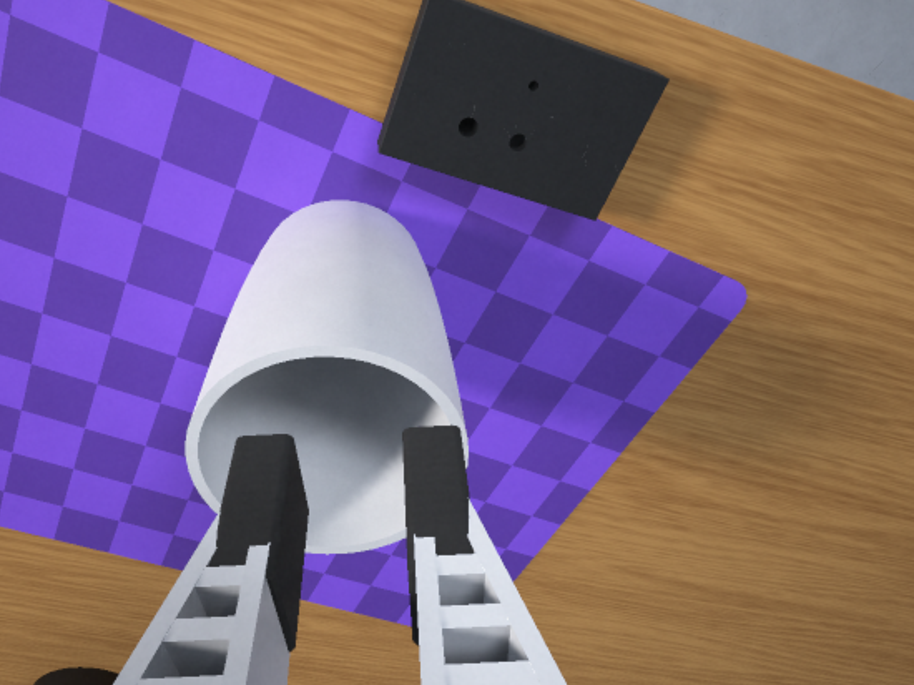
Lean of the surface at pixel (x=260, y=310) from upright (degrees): 1
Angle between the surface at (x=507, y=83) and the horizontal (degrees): 0
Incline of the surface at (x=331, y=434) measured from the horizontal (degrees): 88
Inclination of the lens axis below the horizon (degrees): 55
